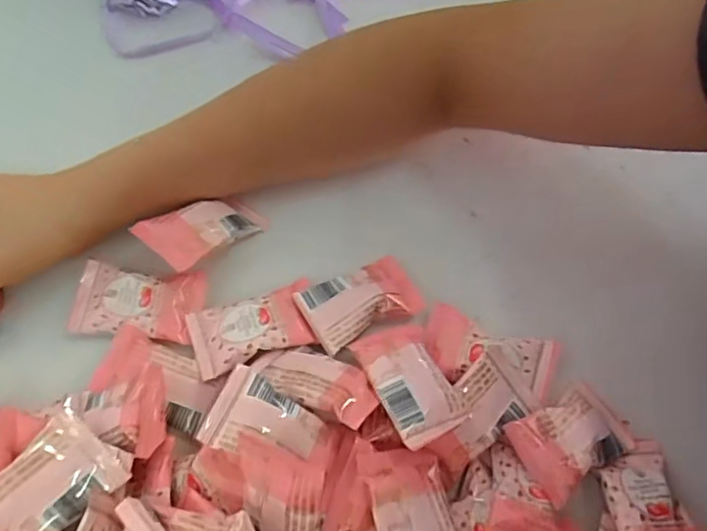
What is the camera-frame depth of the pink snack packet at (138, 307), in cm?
31.0
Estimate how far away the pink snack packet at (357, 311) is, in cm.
31.1
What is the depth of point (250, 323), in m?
0.294
